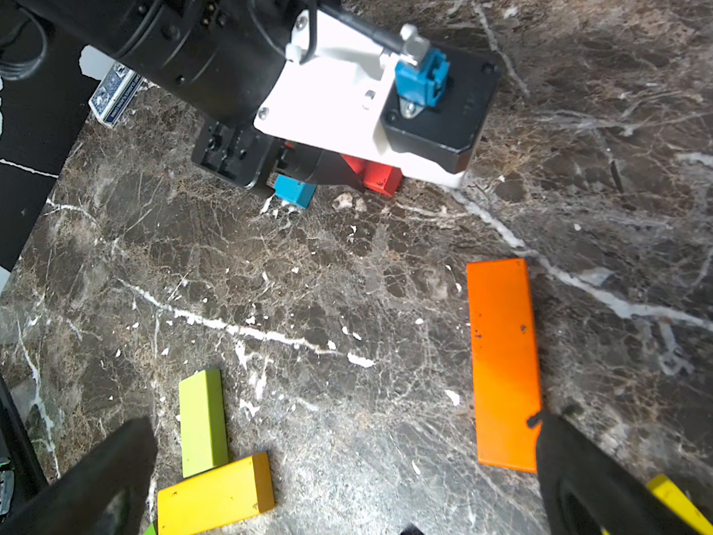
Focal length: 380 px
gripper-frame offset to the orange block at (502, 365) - right by 7.8 cm, then down by 5.1 cm, then forward by 7.1 cm
